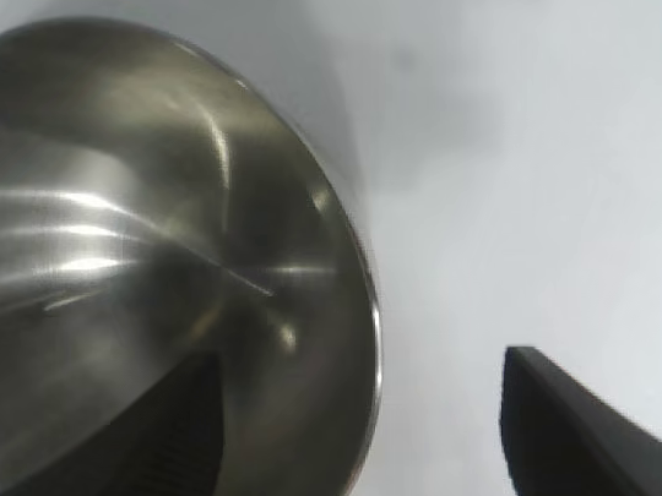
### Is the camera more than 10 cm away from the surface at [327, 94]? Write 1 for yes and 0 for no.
1

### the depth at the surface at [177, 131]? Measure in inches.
10.5 in

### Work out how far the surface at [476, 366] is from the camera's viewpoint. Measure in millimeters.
260 mm

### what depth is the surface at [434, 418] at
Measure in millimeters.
268 mm

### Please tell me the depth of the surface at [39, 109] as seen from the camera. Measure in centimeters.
23.6 cm

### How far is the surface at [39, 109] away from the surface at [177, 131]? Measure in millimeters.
52 mm

